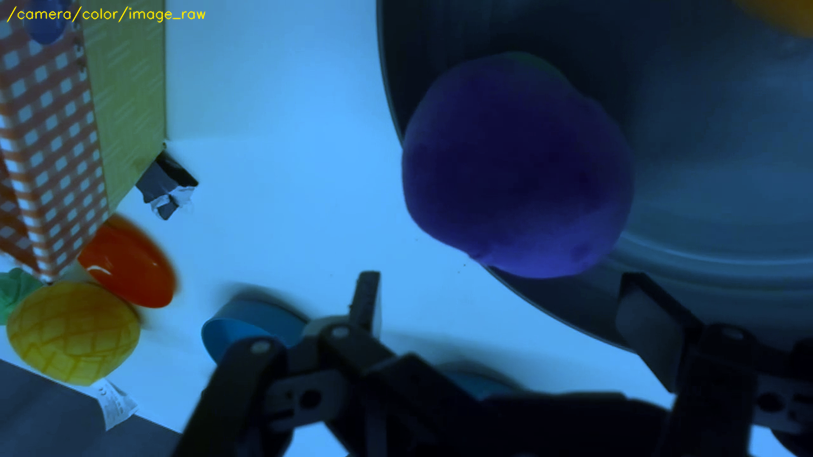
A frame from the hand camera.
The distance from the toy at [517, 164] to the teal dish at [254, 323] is 25.7 cm.
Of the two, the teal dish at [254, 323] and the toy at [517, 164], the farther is the teal dish.
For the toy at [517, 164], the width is 7.6 cm.
